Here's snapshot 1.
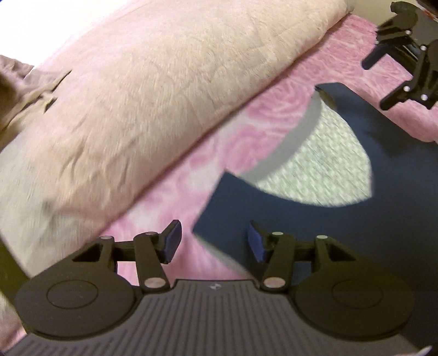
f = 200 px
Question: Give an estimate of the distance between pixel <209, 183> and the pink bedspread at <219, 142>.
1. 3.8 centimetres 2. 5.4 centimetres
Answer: 2

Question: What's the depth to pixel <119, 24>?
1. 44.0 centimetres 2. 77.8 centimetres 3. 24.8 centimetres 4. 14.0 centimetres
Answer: 3

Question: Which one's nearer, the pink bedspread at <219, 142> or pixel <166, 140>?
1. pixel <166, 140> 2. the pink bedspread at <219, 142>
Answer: 1

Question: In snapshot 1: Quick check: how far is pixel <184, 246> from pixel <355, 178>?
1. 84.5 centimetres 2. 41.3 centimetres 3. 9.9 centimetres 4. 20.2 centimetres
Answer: 4

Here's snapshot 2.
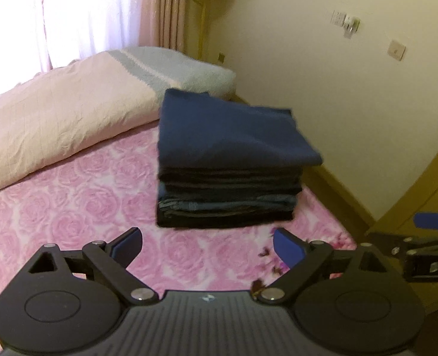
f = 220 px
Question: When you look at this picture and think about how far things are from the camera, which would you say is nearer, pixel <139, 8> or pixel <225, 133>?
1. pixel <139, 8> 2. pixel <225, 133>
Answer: 2

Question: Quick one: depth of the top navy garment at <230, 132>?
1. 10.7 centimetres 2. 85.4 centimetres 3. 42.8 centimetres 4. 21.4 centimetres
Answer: 3

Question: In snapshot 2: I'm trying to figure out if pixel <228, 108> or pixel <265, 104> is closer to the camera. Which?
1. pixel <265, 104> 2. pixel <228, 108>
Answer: 2

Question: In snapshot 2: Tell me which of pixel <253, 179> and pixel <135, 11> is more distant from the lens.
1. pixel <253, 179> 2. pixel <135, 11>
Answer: 2

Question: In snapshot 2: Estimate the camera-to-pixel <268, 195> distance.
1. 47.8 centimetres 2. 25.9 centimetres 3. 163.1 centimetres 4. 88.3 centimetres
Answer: 1

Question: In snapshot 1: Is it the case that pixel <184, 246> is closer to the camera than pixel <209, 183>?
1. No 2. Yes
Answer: 2

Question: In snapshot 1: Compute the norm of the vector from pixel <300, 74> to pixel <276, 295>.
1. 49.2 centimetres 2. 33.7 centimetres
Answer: 2

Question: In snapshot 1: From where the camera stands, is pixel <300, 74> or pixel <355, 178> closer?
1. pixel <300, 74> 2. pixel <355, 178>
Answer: 2

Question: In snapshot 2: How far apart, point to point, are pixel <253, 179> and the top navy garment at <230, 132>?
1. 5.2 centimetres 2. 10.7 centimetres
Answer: 2

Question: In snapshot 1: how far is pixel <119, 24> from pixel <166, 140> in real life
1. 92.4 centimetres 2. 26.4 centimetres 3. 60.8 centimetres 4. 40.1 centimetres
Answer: 2

